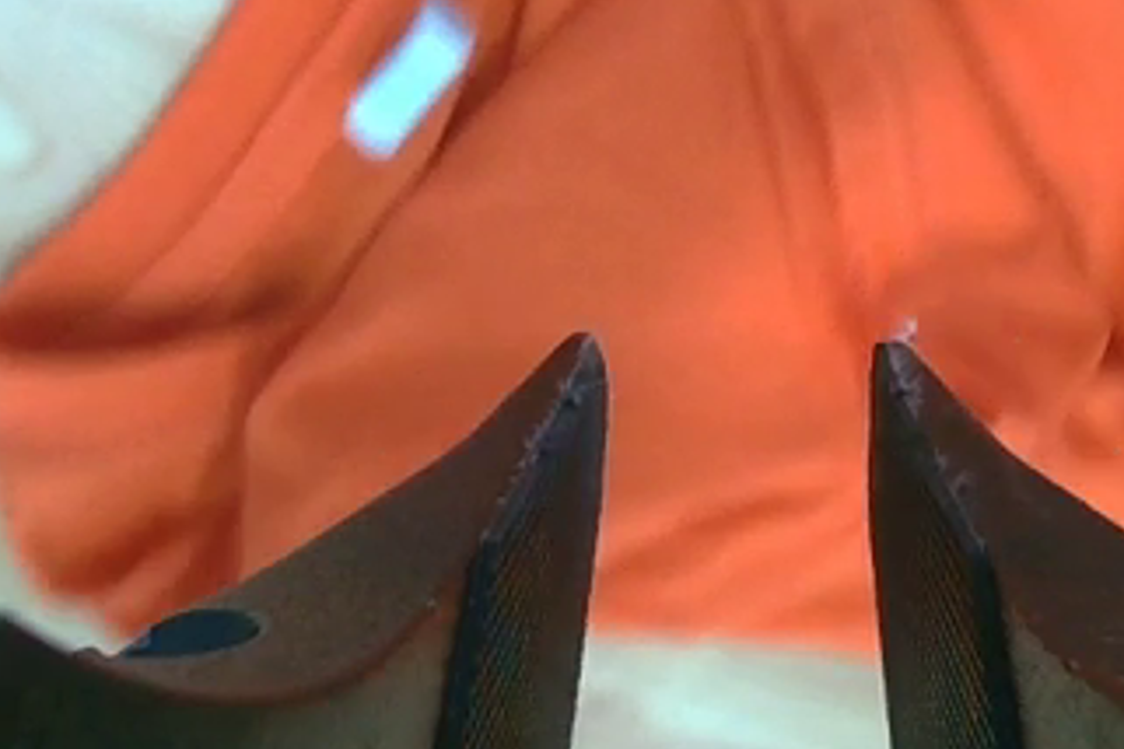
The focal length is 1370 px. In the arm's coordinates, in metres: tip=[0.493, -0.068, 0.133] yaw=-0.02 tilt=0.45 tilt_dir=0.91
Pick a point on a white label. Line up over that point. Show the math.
White label: pixel (407, 78)
Where the gripper would land: (565, 5)
Gap right in the picture ≈ -0.029 m
Gap up in the picture ≈ -0.008 m
Picture right, in the arm's axes = (cos(yaw), sin(yaw)) = (cos(-0.02), sin(-0.02)) = (1.000, -0.020)
Picture up, in the arm's axes = (-sin(yaw), cos(yaw)) = (0.020, 1.000)
Move = gap right * picture right + gap up * picture up = -0.029 * (1.000, -0.020) + (-0.008) * (0.020, 1.000) = (-0.029, -0.007) m
New position = tip + move = (0.493, -0.068) + (-0.029, -0.007) = (0.464, -0.075) m
Length of the move = sqrt((-0.029)^2 + (-0.007)^2) = 0.030 m
Lined up to begin with (within 0.02 m)? 0.030 >= 0.02, so no
